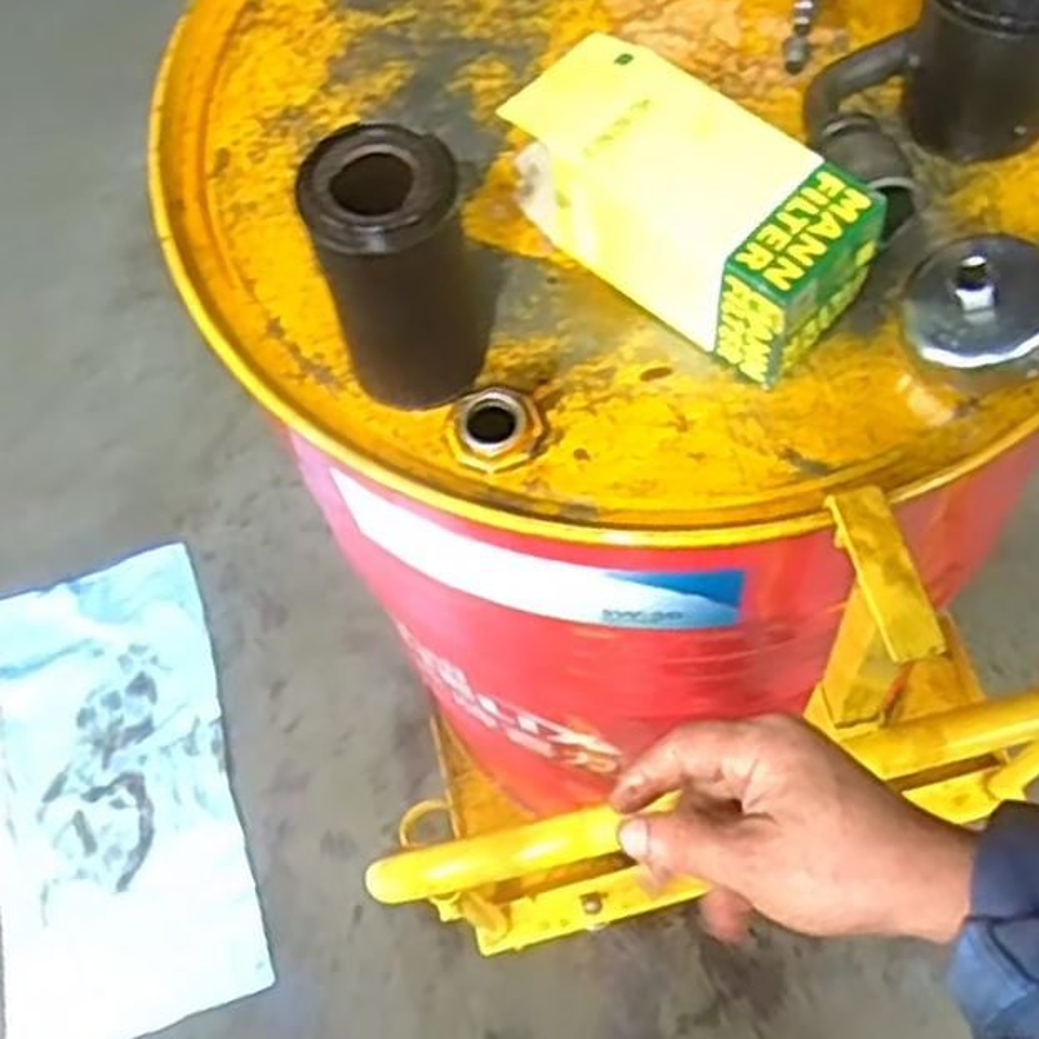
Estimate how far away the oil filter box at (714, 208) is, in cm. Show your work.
Edges: (511, 96), (844, 312)
True size ≈ 20.1 cm
Size in pixels = √((844 - 511)² + (312 - 96)²) = 397 px
Focal length ≈ 1190 px
Distance = focal length · true size / size in pixels = 1190 · 20.1 / 397 = 60.2 cm
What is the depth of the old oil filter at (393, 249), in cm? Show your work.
Edges: (355, 125), (452, 402)
True size ≈ 13.9 cm
Size in pixels = √((452 - 355)² + (402 - 125)²) = 293 px
Distance = focal length · true size / size in pixels = 1190 · 13.9 / 293 = 56.5 cm
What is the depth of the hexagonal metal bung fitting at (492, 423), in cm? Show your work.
Edges: (451, 428), (544, 428)
True size ≈ 4.7 cm
Size in pixels = 544 - 451 = 93 px
Distance = focal length · true size / size in pixels = 1190 · 4.7 / 93 = 60.1 cm
